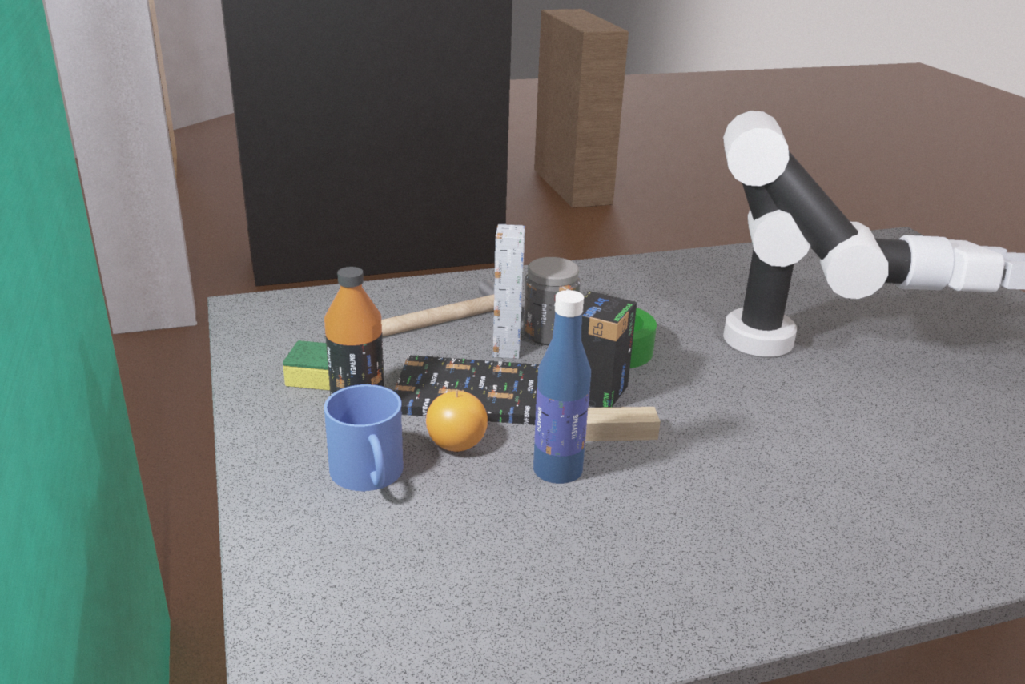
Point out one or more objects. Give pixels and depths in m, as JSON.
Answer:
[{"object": "bottle", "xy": [562, 396], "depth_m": 1.024}, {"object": "box", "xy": [508, 290], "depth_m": 1.283}]

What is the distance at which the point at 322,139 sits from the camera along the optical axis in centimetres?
289.1

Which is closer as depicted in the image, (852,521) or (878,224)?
(852,521)

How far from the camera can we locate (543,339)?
1363 mm

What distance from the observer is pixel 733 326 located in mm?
1372

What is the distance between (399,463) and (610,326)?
31.5cm

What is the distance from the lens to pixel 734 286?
1.575 metres

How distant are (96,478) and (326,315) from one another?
1.239 ft

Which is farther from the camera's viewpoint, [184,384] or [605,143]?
[605,143]

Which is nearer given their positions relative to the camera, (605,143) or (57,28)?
(57,28)

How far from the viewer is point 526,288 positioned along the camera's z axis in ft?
4.432

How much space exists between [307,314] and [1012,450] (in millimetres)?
1009

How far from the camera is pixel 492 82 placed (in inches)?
116.85

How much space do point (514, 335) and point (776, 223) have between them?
0.395 m

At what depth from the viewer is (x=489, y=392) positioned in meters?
1.227

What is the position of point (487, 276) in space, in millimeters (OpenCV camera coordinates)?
(-43, -112, 1577)

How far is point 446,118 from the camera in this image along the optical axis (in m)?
2.979

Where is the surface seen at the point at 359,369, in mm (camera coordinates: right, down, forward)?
(-188, 34, 1131)
